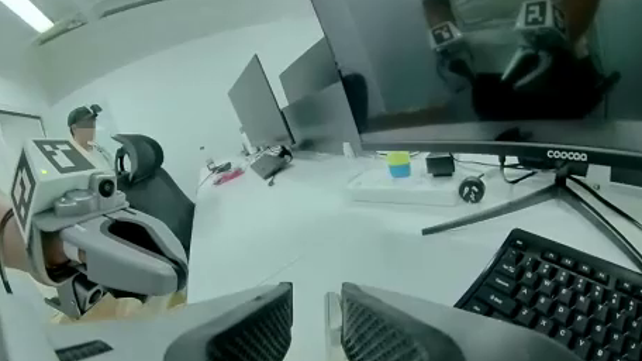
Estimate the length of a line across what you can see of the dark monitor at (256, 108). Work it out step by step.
Real size: about 35.8 cm
Endpoints: (242, 73), (272, 145)
Apparent size = sqrt((272 - 242)^2 + (145 - 73)^2) = 78 px
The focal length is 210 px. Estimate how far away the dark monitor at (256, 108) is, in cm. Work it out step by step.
Distance = focal length * real size / apparent size = 210 * 35.8 / 78 = 96.4 cm
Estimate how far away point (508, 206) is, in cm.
23.4
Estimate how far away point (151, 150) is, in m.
0.702
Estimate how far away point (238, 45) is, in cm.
283.7
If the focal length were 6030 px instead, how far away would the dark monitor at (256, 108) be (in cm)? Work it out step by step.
Distance = focal length * real size / apparent size = 6030 * 35.8 / 78 = 2767.6 cm
